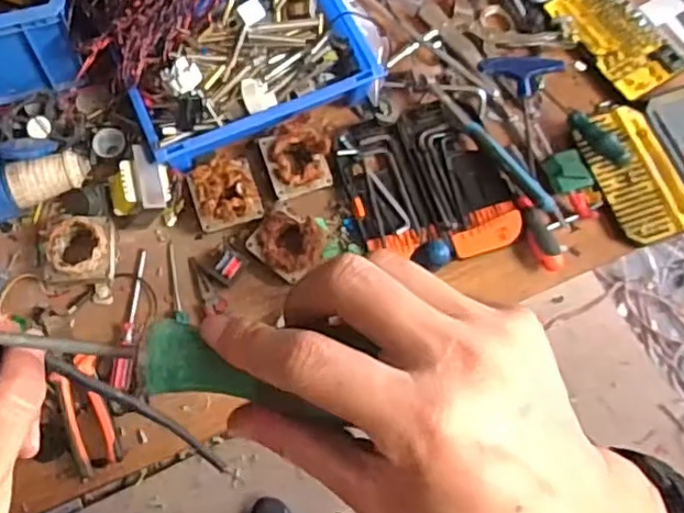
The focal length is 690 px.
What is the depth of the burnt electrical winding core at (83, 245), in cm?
85.7
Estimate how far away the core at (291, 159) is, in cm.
90.5
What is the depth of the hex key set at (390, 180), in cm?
90.1
